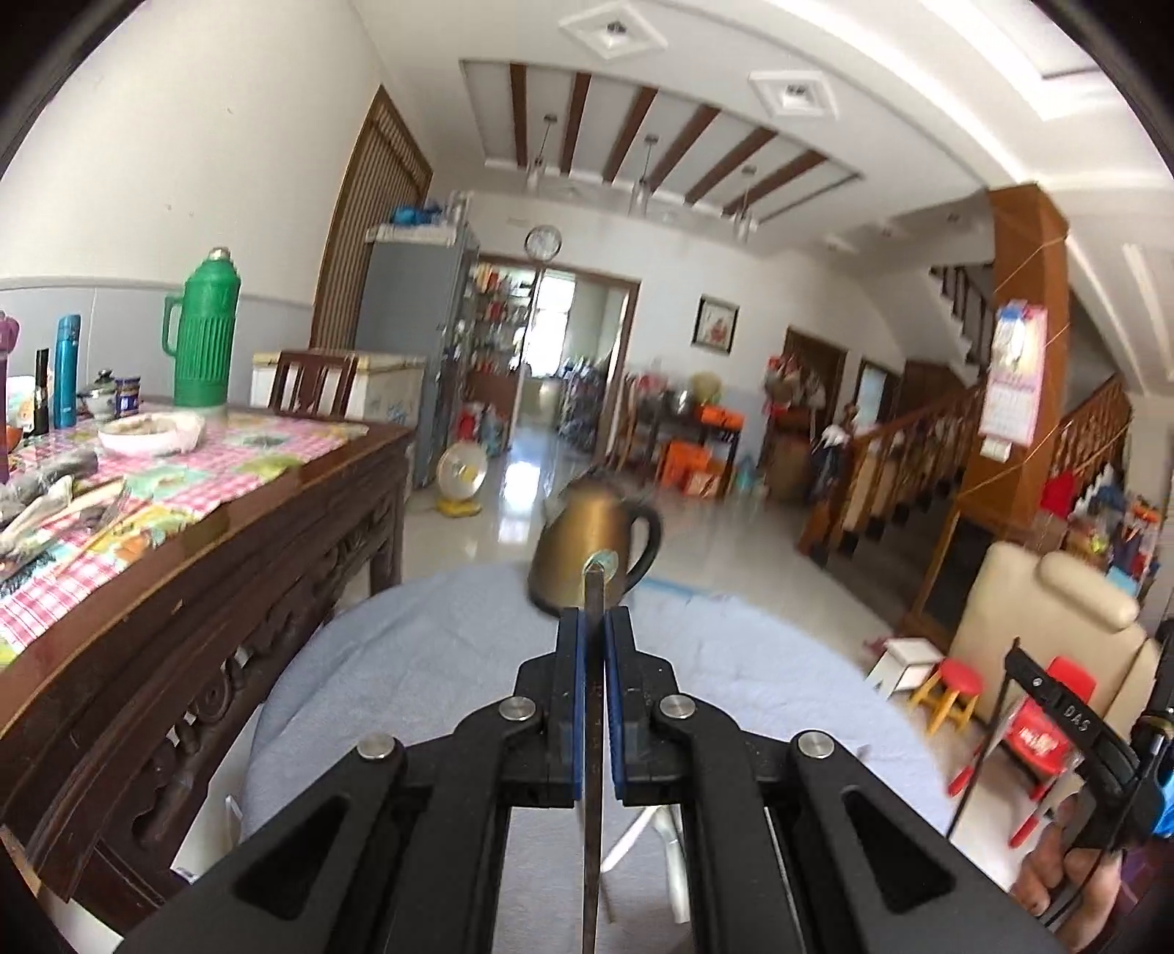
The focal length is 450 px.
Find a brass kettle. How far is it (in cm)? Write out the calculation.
Location: (588, 521)
Edges: (550, 613), (622, 495)
Size in pixels = sqrt((622 - 550)^2 + (613 - 495)^2) = 138 px
Real size ≈ 21.2 cm
Distance from the camera = focal length * real size / size in pixels = 450 * 21.2 / 138 = 69.1 cm
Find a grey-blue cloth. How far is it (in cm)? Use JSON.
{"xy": [422, 654], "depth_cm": 52.8}
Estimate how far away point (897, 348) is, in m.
4.73
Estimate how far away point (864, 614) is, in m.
2.31
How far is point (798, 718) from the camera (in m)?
0.52
